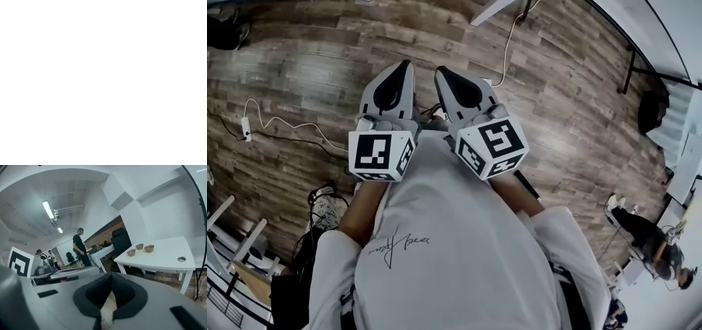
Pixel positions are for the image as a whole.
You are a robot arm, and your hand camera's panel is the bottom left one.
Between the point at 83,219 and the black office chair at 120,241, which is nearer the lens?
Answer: the black office chair at 120,241
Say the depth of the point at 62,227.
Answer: about 3.91 m
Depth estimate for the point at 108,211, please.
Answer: about 1.41 m
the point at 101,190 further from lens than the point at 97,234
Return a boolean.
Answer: false
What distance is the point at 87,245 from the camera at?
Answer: about 5.26 m
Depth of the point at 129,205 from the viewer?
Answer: about 0.83 m
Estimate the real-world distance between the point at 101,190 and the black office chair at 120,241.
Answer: about 1.46 m
